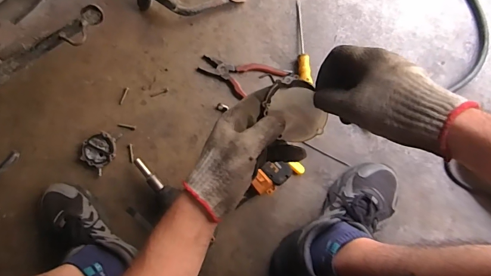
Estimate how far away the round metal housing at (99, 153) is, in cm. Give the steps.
Opposite edges: (110, 134), (86, 165)
True size ≈ 7.9 cm
Size in pixels = sqrt((110 - 86)^2 + (165 - 134)^2) = 39 px
Focal length ≈ 340 px
Distance from the camera = focal length * true size / size in pixels = 340 * 7.9 / 39 = 68.9 cm
